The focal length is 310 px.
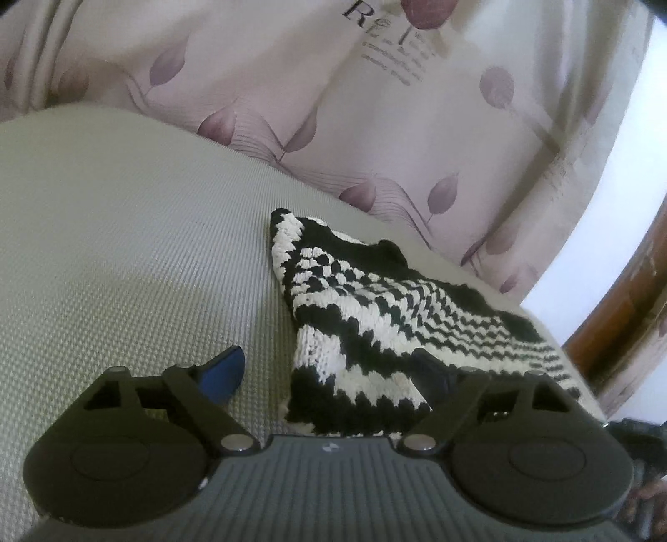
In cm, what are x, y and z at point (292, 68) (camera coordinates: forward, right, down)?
(39.1, -5.8, -31.4)

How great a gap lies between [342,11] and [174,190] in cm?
36.9

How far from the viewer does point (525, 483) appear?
4.1cm

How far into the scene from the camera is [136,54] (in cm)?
32.3

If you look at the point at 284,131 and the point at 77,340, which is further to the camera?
the point at 284,131

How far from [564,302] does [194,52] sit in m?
1.097

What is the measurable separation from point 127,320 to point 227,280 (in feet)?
0.259

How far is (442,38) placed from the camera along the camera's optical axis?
33.3 cm

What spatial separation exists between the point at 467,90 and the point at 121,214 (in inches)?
20.26

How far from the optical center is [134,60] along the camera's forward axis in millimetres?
331

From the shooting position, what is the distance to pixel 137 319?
141 millimetres

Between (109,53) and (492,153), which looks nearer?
(109,53)

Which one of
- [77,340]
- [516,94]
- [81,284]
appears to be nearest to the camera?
[77,340]

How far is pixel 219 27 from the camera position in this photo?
33.7 cm

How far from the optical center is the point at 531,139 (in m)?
0.465

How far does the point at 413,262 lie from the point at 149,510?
0.435 m

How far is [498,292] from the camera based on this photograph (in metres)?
0.622

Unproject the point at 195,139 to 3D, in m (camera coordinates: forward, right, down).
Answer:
(0.394, -0.198, -0.201)

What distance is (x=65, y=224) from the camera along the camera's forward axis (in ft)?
0.491

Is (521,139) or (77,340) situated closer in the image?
(77,340)

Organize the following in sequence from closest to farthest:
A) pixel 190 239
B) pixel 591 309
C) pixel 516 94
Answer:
pixel 190 239 < pixel 516 94 < pixel 591 309

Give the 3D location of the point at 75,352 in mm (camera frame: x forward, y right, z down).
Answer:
(105, -118, 35)

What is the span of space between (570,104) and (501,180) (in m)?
0.242
